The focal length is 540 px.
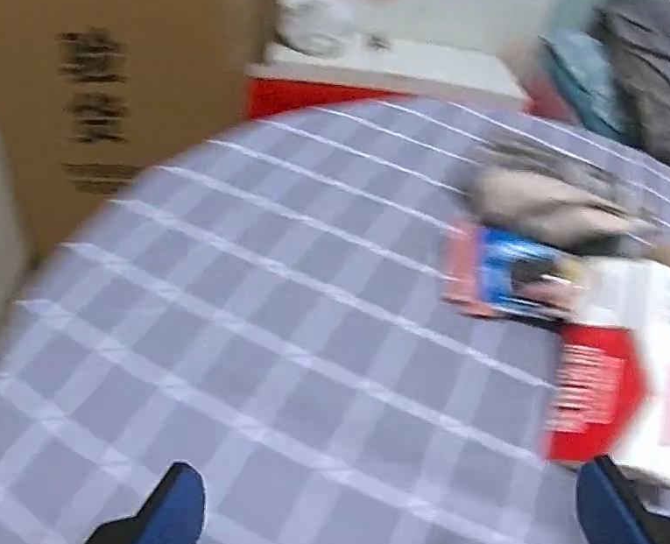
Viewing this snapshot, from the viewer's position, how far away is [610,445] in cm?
17.6

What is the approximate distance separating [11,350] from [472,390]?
19.6cm

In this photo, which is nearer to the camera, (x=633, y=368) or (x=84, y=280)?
(x=633, y=368)

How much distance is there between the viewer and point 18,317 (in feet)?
0.69

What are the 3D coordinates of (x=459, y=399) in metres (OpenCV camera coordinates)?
(0.050, 0.051, 0.208)

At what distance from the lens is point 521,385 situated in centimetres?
21.6

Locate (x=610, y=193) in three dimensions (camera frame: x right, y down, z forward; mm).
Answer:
(177, -55, 317)

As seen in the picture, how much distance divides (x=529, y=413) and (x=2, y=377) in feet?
0.72

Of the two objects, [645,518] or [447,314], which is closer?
[645,518]

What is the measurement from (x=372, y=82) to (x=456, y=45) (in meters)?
0.41

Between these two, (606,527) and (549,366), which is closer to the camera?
(606,527)

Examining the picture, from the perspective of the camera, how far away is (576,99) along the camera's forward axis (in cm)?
125.6

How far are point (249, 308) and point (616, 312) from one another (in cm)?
16.3

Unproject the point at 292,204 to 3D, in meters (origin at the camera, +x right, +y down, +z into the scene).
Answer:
(-0.023, -0.036, 0.286)

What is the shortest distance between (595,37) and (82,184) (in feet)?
4.50

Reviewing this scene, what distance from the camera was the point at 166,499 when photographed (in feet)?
0.30

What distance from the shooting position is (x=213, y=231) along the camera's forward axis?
0.866ft

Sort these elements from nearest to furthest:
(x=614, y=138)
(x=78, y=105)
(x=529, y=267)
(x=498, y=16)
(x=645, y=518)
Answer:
(x=645, y=518) < (x=529, y=267) < (x=78, y=105) < (x=614, y=138) < (x=498, y=16)

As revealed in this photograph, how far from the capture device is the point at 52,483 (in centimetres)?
16.0

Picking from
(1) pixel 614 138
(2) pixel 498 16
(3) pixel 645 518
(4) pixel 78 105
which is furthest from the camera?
(2) pixel 498 16

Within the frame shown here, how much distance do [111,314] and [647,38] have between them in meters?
1.38

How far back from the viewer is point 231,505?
6.51 inches

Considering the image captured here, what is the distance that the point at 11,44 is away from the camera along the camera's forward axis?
0.75 meters
